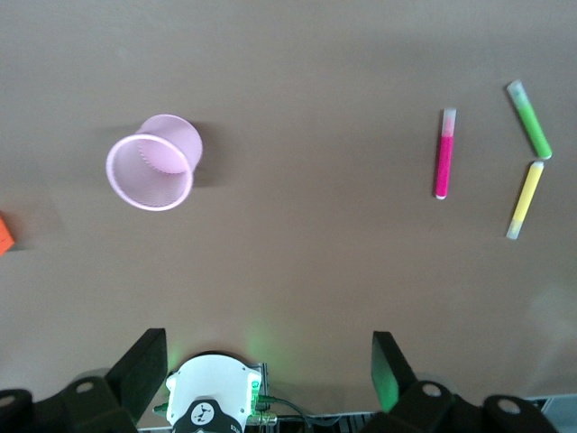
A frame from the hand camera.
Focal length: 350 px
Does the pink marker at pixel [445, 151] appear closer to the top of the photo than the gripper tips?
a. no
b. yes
b.
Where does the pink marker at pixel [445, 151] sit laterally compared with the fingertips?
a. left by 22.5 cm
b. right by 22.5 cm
b.
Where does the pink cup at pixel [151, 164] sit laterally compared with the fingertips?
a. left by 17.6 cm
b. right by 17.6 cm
a.
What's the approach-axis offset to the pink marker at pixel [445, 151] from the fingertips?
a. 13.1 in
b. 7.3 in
a.
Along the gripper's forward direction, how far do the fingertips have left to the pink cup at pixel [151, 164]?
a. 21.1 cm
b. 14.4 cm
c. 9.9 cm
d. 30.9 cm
d.
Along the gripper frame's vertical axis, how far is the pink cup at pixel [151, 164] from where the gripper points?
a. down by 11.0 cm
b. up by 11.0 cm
b.
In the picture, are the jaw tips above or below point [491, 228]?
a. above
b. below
b.
